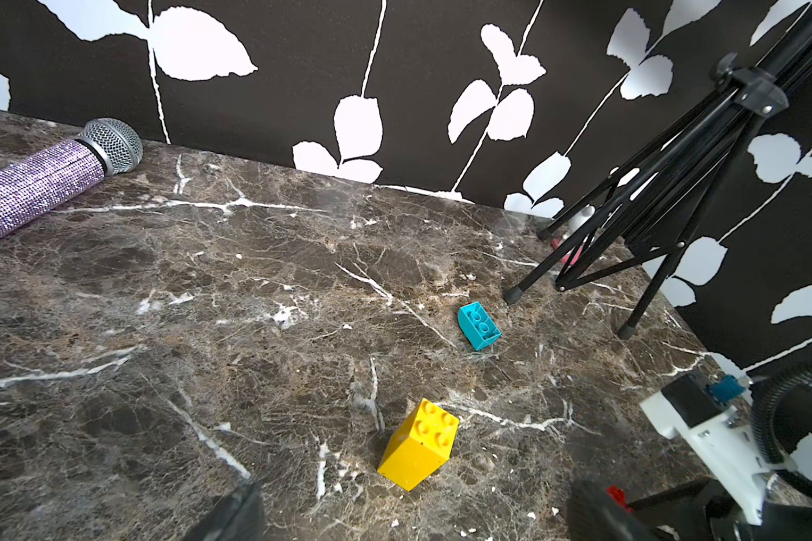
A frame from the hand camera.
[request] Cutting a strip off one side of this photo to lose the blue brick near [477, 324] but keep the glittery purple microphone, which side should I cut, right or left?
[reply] right
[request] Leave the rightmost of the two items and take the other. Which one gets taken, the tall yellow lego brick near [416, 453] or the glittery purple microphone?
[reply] the glittery purple microphone
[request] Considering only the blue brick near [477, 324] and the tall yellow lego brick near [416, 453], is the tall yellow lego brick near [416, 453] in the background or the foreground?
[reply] the foreground
